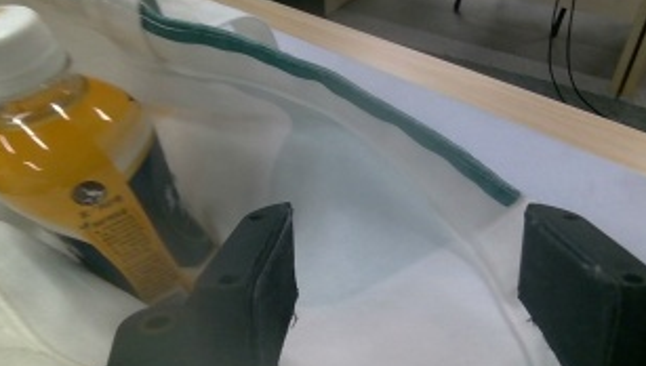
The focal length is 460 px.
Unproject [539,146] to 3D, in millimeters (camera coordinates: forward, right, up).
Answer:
(316, 156, 27)

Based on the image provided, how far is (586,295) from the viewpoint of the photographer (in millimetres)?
70

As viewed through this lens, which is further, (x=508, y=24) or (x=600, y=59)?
(x=508, y=24)

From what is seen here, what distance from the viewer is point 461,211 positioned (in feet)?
0.611

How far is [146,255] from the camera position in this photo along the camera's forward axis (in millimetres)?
206

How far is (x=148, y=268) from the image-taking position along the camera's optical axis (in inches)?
8.27

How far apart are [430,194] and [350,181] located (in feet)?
0.180

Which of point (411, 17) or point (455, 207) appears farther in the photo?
point (411, 17)

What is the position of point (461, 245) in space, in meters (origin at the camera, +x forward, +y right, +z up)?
(0.190, 0.060, -0.027)

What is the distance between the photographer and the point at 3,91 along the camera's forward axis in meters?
0.155

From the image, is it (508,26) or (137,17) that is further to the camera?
(508,26)

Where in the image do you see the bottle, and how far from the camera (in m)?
[70,156], 0.166 m

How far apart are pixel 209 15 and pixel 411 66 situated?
25.5cm

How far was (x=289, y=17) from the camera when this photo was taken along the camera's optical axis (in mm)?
534

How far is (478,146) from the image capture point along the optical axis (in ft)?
1.067

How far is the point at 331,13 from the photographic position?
1998 mm

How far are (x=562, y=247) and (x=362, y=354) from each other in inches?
5.27

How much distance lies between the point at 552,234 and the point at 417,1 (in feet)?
6.862
